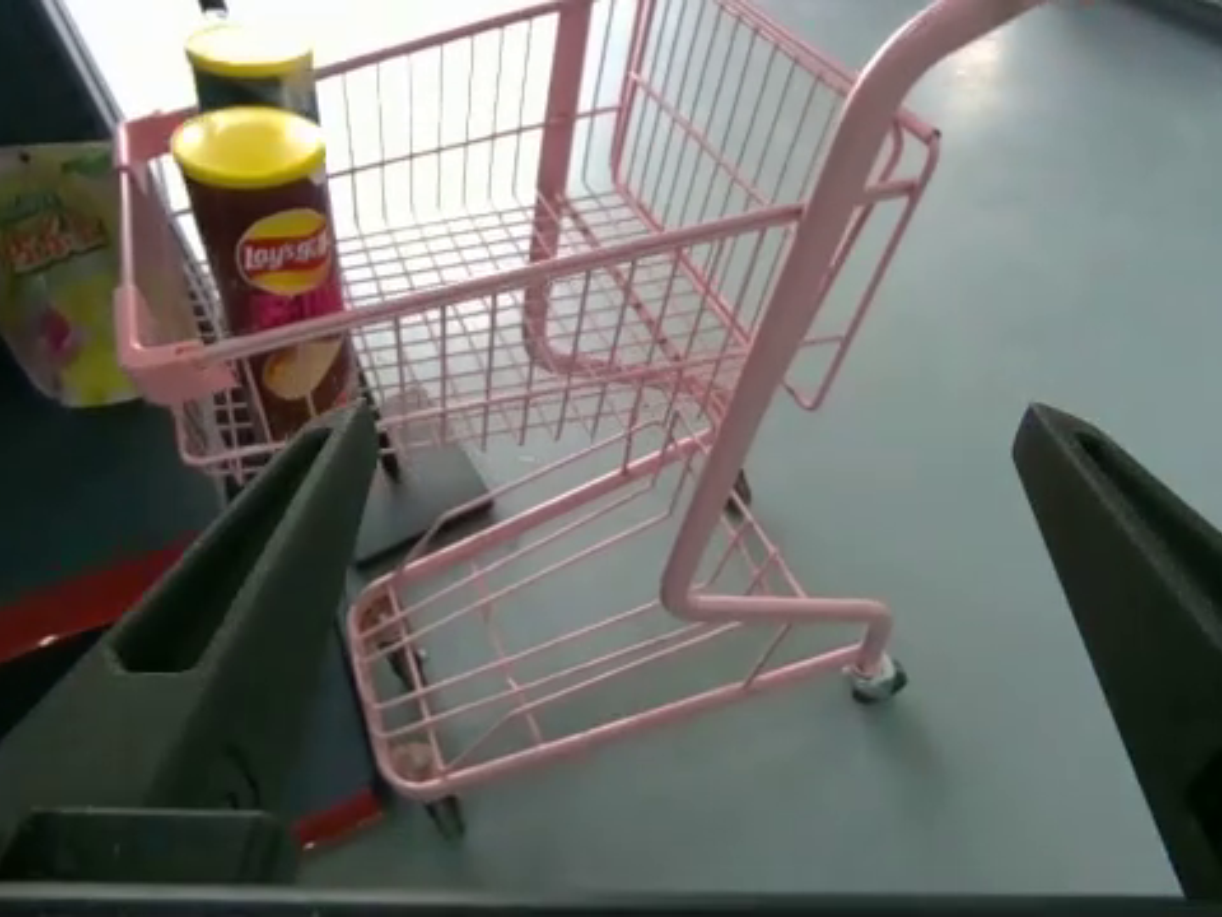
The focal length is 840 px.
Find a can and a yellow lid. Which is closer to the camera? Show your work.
Can: pixel (250, 59), depth: about 46.5 cm
Yellow lid: pixel (250, 149), depth: about 39.2 cm
Compare the depths: 39.2 < 46.5
Answer: yellow lid
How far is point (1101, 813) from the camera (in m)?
0.972
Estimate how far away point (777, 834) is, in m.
0.963
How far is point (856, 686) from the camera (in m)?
1.024
